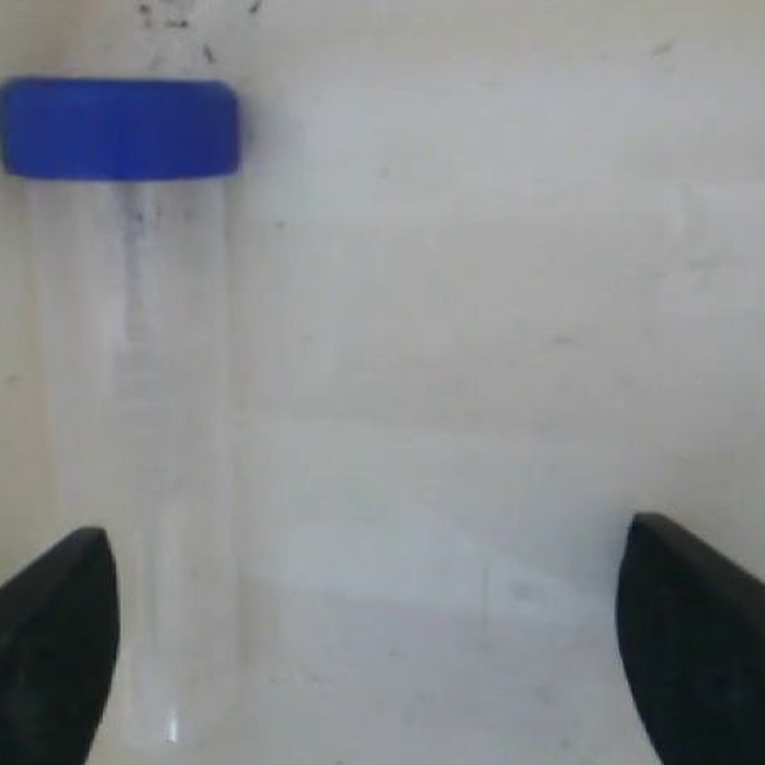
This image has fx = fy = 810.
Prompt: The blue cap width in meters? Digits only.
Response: 0.013

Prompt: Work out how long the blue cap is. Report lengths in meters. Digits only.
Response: 0.034

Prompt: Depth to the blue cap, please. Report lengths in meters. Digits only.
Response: 0.113

